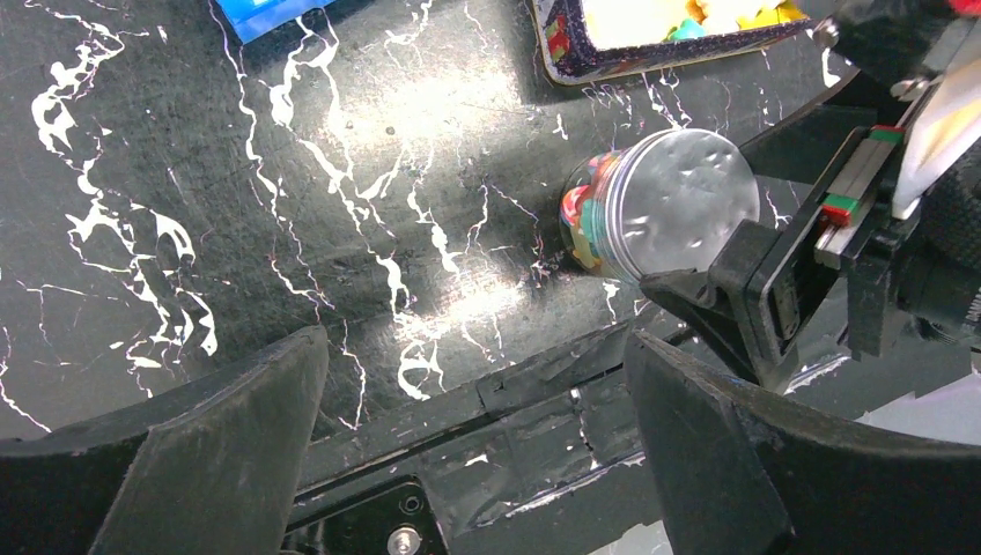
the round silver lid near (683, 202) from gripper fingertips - 6.1 inches
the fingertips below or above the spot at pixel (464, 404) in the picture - above
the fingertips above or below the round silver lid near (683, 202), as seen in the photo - below
